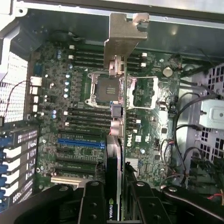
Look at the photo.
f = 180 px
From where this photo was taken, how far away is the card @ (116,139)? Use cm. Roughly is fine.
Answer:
~15 cm
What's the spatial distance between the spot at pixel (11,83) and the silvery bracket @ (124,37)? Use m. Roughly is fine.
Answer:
~0.25 m
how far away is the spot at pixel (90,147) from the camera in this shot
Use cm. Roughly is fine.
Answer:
~39 cm
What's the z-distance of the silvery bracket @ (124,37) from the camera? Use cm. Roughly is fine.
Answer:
~11 cm
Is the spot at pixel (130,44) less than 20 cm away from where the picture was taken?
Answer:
yes
